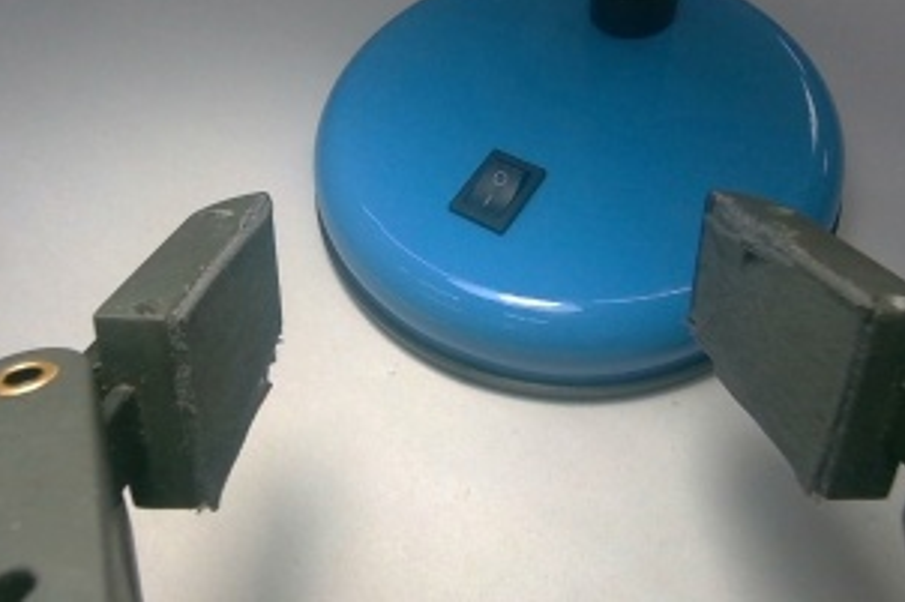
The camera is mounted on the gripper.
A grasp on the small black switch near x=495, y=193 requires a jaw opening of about 1.4 cm.
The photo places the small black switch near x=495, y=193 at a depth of 15.4 cm.
